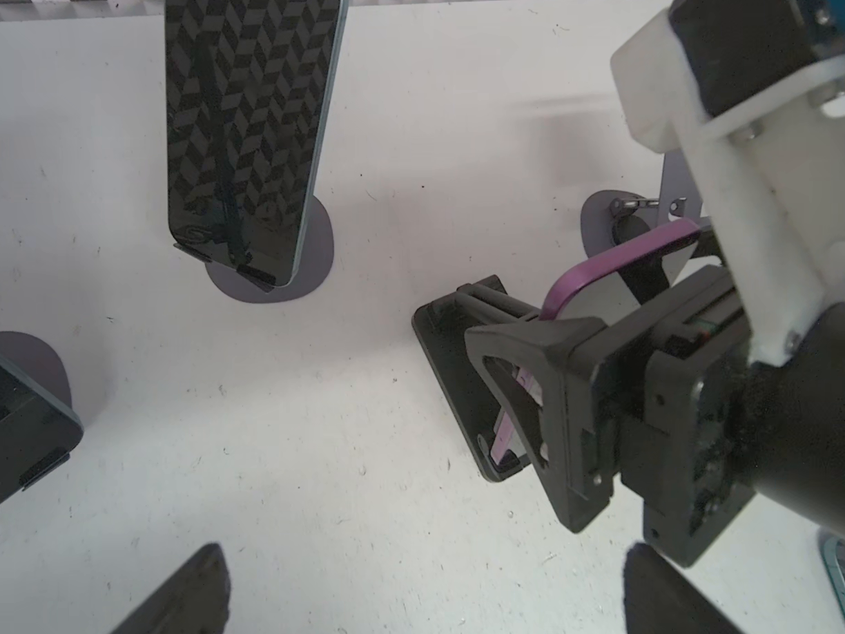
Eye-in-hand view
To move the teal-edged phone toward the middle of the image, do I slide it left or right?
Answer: right
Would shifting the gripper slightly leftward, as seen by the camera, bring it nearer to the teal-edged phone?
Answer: yes
